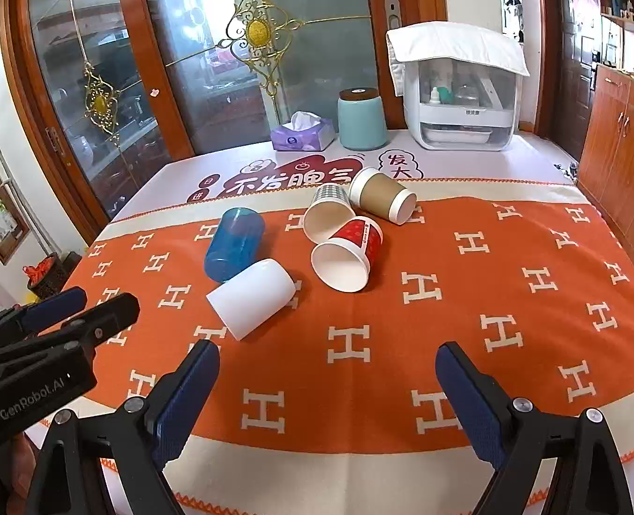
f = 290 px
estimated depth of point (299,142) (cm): 68
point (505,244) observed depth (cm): 36
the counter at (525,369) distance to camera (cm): 23
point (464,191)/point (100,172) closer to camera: point (464,191)
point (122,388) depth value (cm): 30
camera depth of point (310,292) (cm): 37
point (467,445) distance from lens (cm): 20
